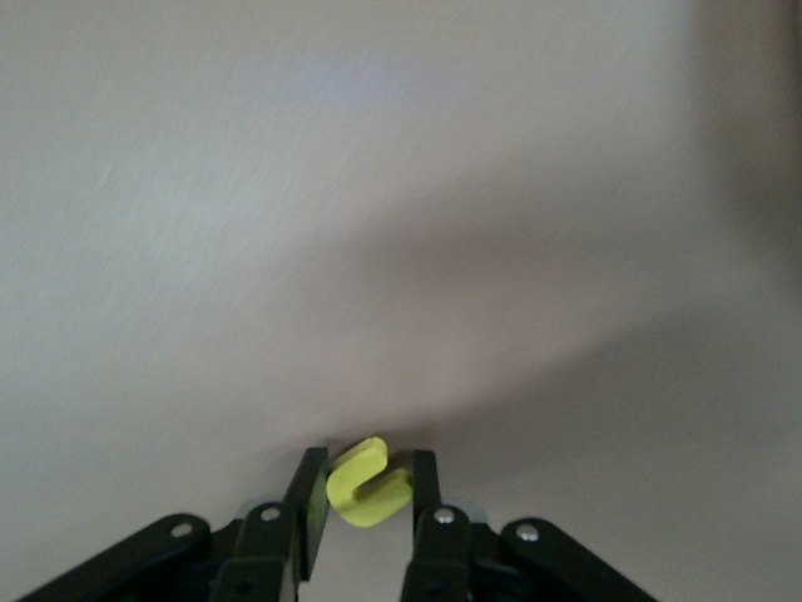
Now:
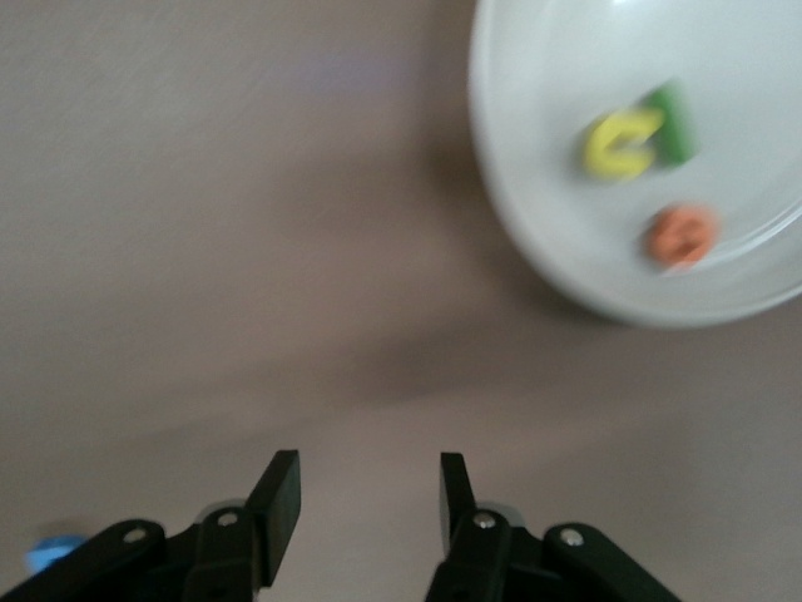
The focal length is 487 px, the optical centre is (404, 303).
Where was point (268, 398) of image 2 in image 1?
[501, 488]
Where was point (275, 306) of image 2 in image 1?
[509, 359]
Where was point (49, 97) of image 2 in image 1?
[242, 122]
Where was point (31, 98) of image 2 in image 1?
[223, 127]
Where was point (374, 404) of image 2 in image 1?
[646, 489]
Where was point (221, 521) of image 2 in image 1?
on the gripper
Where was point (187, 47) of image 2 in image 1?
[400, 38]
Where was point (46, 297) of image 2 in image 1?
[227, 369]
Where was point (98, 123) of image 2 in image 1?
[294, 145]
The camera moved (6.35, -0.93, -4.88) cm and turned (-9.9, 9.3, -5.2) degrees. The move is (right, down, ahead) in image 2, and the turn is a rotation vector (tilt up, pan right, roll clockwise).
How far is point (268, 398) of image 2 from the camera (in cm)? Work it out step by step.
Same point in image 1: (501, 488)
Lens distortion: small
With the camera's turn undone = (501, 488) rotated by (9.9, -9.3, 5.2) degrees = (406, 399)
Disparity in x = 406 - 268 = 138 px
Pixels from centre = 406 - 404 = 2 px
Depth = (focal length · move right - pixels from centre · move ahead) / disparity = (487 · 6.35 - 2 · (-4.88)) / 138 = (3092.45 - (-9.76)) / 138 = 3102.21 / 138 = 22.5 cm
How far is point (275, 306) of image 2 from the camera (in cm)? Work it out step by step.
Same point in image 1: (509, 359)
Lens distortion: small
With the camera's turn undone = (509, 359) rotated by (9.9, -9.3, 5.2) degrees = (426, 280)
Disparity in x = 426 - 275 = 151 px
Pixels from centre = 426 - 404 = 22 px
Depth = (focal length · move right - pixels from centre · move ahead) / disparity = (487 · 6.35 - 22 · (-4.88)) / 151 = (3092.45 - (-107.36)) / 151 = 3199.81 / 151 = 21.2 cm
